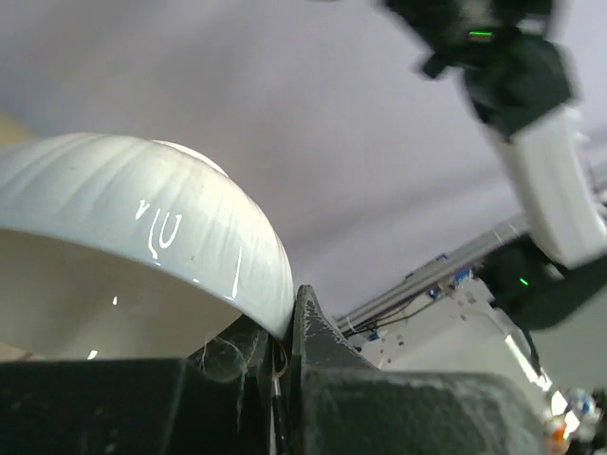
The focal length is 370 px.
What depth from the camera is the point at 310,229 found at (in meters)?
0.711

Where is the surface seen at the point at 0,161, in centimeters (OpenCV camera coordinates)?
(-7.2, -1.6, 8.6)

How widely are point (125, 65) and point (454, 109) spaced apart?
481mm

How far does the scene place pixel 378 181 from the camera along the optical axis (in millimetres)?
658

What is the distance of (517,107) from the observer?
0.933 feet

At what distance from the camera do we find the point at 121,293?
0.155m

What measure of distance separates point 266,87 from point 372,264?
1.483 feet

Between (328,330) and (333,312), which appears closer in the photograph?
(328,330)

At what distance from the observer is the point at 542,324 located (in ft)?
1.352

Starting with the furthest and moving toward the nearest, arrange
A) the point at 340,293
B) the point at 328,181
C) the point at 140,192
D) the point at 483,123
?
the point at 340,293 > the point at 328,181 > the point at 483,123 > the point at 140,192

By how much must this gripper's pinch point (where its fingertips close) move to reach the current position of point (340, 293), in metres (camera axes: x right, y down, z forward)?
(0.084, 0.121, 0.714)

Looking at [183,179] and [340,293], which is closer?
[183,179]

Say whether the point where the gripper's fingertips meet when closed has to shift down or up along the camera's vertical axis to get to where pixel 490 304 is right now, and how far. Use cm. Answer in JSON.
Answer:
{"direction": "down", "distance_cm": 6.1}

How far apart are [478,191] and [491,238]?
0.456 ft

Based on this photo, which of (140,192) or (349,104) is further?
(349,104)

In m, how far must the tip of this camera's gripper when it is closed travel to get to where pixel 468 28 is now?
0.232

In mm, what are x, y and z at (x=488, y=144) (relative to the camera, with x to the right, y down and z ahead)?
(318, -152, 646)

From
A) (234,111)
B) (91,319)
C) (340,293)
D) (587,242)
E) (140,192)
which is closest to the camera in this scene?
(140,192)

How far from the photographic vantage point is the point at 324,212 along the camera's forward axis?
686mm

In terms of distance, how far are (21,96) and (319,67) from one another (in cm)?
38.3

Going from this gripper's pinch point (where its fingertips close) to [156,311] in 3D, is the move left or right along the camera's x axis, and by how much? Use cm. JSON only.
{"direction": "left", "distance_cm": 5.6}

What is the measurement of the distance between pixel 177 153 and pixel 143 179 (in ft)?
0.064

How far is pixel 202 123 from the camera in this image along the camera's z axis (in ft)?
1.740

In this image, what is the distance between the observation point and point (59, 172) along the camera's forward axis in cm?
8.2

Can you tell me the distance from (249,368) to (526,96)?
0.975 feet

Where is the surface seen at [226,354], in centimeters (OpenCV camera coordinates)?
(-1.8, 2.6, 7.9)

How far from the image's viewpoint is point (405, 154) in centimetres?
62.9
